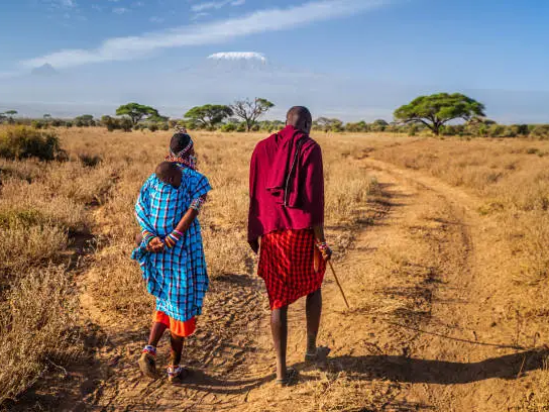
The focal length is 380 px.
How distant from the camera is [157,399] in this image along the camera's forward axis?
2880 millimetres

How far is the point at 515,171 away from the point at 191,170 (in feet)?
43.8

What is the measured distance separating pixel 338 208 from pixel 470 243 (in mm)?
2497

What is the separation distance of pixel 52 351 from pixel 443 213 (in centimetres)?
744

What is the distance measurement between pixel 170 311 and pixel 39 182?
7552mm

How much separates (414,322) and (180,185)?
2.78 metres

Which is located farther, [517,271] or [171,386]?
[517,271]

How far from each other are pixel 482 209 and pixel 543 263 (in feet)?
11.7

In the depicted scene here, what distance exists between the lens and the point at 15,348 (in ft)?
9.38

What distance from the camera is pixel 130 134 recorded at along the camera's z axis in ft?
93.0

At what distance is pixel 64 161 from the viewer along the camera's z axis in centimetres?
1221

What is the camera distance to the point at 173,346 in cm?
297

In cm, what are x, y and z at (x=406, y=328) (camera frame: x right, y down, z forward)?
(133, 124, 382)

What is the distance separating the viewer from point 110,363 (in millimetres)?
3227

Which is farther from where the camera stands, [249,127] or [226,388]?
[249,127]

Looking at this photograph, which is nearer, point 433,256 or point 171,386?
point 171,386

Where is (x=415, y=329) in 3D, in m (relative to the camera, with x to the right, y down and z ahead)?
(1.42, 1.25, 3.80)

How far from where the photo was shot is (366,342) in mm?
3569

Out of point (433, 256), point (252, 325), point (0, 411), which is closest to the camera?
point (0, 411)

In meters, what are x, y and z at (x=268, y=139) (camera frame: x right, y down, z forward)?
(-0.04, -0.50, 2.91)

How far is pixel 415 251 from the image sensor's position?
5.88 metres

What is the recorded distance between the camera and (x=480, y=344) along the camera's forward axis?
11.7 feet

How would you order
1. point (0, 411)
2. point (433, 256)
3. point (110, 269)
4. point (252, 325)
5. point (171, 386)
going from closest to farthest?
1. point (0, 411)
2. point (171, 386)
3. point (252, 325)
4. point (110, 269)
5. point (433, 256)
